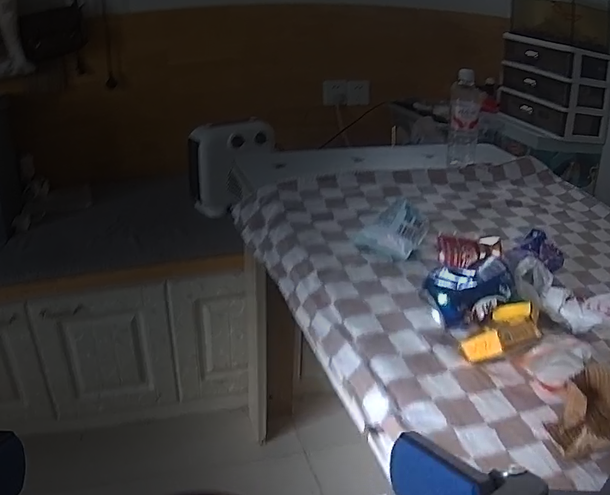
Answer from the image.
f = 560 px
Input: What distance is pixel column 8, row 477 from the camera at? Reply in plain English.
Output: I'd estimate 0.4 ft.
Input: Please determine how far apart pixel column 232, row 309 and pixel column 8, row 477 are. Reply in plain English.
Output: Approximately 4.2 ft.
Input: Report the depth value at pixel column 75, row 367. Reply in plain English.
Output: Pixel column 75, row 367 sits about 4.3 ft away.
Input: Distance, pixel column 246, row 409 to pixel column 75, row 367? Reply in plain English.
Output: Roughly 1.6 ft in a straight line.
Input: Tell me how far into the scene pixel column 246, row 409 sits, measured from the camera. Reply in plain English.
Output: Roughly 5.0 ft.
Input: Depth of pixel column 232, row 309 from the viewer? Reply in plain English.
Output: The camera is 4.5 ft from pixel column 232, row 309.
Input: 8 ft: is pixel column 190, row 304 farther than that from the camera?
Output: no
